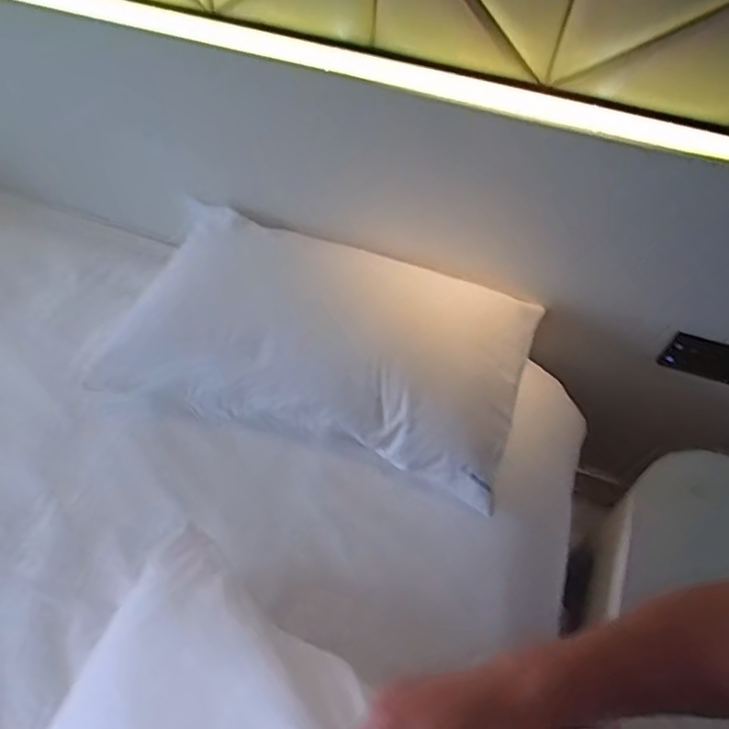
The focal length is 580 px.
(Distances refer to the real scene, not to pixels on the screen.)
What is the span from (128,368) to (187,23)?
636mm

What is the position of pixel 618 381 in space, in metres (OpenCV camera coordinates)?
(0.570, 0.038, 1.313)

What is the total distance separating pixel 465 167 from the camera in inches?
43.45

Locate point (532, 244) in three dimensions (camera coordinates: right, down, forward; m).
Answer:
(0.339, -0.241, 1.176)

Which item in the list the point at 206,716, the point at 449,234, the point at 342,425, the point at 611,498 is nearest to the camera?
the point at 206,716

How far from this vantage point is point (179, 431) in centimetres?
103.5

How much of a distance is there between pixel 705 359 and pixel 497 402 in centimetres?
44.8

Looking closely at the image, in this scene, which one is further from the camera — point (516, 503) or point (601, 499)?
point (601, 499)

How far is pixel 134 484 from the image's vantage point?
986 millimetres

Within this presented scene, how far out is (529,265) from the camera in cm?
123.4

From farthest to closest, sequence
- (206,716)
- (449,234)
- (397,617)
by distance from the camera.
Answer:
1. (449,234)
2. (397,617)
3. (206,716)

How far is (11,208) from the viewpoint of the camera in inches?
52.21

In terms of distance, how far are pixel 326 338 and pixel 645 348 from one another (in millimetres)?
671

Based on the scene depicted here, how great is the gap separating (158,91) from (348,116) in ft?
1.289

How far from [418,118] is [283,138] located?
28.9 cm

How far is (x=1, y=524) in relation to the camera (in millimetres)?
948

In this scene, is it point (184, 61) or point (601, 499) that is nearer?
point (184, 61)

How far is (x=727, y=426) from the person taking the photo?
1.248 m

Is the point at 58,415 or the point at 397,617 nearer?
the point at 397,617

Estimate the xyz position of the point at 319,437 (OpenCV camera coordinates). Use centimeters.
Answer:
(-7.9, 12.6, 101.3)

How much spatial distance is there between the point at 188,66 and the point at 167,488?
2.586 feet

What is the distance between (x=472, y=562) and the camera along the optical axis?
925 mm

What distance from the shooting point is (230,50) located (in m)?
1.071
